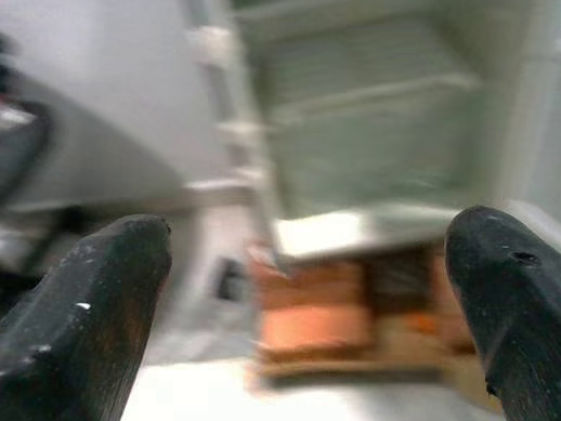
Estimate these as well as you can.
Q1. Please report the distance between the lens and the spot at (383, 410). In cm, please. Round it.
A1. 80 cm

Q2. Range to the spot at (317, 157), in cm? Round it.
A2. 78 cm

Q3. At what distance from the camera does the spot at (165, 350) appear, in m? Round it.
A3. 0.95 m

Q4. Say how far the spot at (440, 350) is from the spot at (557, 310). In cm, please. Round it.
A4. 86 cm

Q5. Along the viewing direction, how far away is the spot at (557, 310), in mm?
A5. 64 mm

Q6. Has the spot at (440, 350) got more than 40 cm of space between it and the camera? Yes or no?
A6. yes

